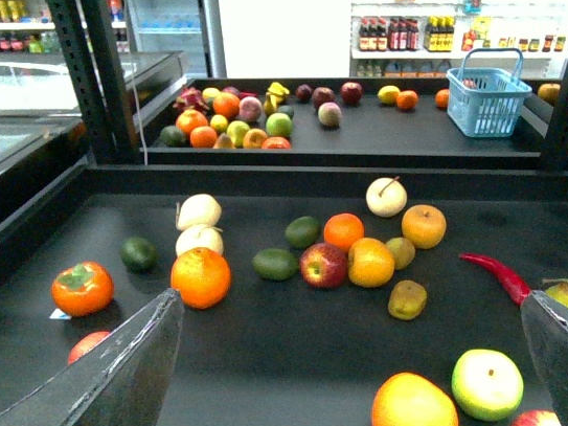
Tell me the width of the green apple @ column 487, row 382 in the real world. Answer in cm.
Around 8.5 cm across.
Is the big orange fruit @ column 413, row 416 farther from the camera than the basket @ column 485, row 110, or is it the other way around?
The basket sits farther back.
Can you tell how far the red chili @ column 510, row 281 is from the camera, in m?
Around 0.736 m.
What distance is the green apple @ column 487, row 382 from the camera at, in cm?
Looks like 51.3 cm.
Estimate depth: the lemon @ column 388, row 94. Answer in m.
1.840 m, roughly.
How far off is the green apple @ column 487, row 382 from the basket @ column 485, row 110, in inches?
44.6 in or so.
